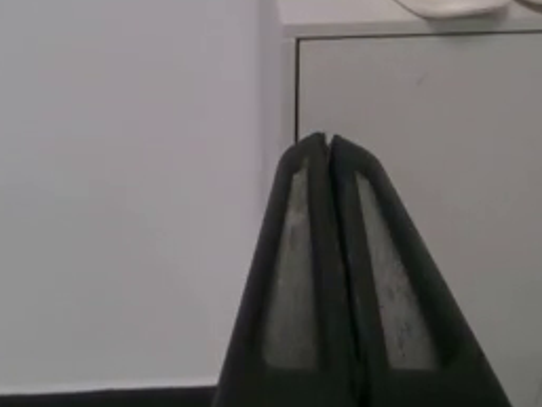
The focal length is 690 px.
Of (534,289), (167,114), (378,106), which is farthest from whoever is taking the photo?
(167,114)

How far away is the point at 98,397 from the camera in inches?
33.95

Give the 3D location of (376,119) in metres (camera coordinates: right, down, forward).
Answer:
(0.061, -0.050, 0.403)

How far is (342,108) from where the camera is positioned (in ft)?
1.299

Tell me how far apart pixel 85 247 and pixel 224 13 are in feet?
0.982

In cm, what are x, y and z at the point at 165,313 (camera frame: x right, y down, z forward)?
(-12.4, 12.7, 80.4)

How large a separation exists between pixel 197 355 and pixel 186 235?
0.188 meters

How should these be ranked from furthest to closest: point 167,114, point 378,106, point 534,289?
point 167,114, point 534,289, point 378,106

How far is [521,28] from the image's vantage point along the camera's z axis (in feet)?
1.245

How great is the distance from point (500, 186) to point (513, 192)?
0.036 feet

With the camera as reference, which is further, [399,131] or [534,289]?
[534,289]

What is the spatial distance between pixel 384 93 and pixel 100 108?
0.341 meters

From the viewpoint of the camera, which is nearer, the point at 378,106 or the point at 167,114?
the point at 378,106

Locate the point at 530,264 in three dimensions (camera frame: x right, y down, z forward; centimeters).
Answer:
(18.4, 4.3, 48.9)

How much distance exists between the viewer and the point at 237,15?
0.604m

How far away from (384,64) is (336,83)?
0.095 feet

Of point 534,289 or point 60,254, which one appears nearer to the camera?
point 534,289

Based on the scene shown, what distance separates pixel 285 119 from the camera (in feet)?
1.295

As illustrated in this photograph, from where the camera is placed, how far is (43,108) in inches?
25.27

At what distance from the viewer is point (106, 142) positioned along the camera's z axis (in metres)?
0.668

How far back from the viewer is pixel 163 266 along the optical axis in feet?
2.501

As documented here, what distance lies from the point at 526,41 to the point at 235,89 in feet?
1.035

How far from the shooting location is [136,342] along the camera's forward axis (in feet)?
2.715
